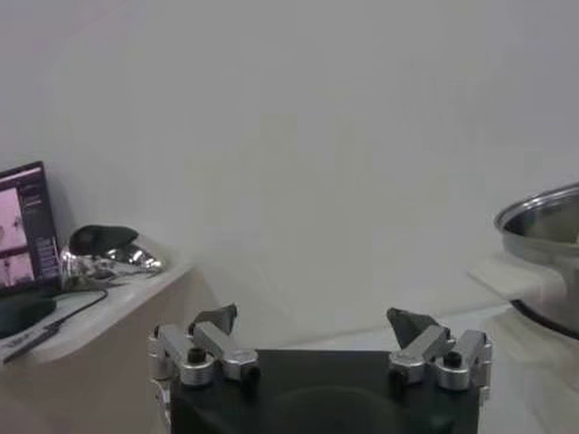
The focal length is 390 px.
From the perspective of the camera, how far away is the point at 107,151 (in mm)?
701

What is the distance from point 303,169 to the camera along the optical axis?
0.66 metres

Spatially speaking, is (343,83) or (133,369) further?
(133,369)

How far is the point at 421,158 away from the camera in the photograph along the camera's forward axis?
0.63m

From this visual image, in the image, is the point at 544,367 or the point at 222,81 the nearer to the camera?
the point at 544,367

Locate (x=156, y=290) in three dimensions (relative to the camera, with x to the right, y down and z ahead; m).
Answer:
(-0.203, 0.112, 0.595)

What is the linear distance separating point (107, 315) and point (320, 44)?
19.96 inches

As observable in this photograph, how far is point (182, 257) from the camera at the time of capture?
713 mm

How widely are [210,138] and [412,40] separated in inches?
14.41

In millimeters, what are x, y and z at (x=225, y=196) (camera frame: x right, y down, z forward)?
(-111, -36, 685)

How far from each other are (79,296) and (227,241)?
0.816 ft

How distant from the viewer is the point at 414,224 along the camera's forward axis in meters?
0.65

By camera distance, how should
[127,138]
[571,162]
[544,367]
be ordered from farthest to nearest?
[127,138], [571,162], [544,367]

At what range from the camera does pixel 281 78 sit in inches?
25.28

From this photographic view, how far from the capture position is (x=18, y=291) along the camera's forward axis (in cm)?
72.9

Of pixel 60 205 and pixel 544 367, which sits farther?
pixel 60 205

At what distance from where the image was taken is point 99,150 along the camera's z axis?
2.305 ft

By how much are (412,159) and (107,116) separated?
0.53m

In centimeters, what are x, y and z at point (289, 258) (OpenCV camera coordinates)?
(0.0, 7.4, 68.9)

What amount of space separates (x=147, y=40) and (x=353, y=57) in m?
0.35

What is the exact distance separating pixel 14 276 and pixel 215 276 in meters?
0.38

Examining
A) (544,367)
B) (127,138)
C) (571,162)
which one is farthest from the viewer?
(127,138)

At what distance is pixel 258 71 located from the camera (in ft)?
2.12
